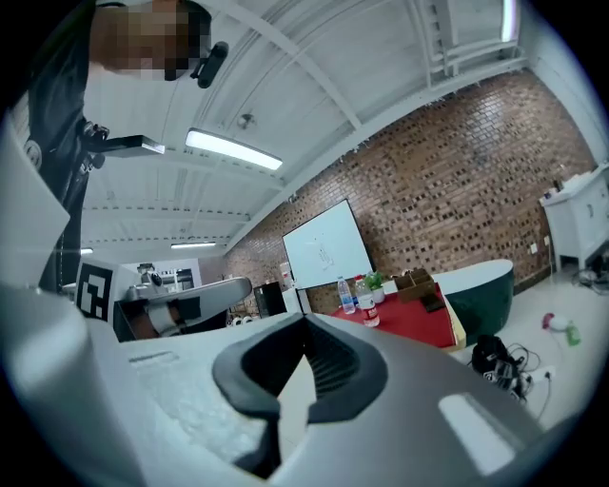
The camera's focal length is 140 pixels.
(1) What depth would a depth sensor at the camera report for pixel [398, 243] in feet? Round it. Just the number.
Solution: 5
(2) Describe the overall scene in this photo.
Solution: This is a wide fisheye view of an indoor room with a white beamed ceiling, strip lights and a brick wall. A dark gripper is in the foreground, with a red-covered table holding bottles and other items beyond it. A person in dark clothing is at the upper left, and a bundle of black items and cables lies on the pale floor at the right.
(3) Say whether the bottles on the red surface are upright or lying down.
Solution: The bottles on the red surface are standing upright.
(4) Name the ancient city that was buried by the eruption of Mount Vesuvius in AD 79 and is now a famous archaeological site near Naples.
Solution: The city is Pompeii.
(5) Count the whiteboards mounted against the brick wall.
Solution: There is one whiteboard against the brick wall.
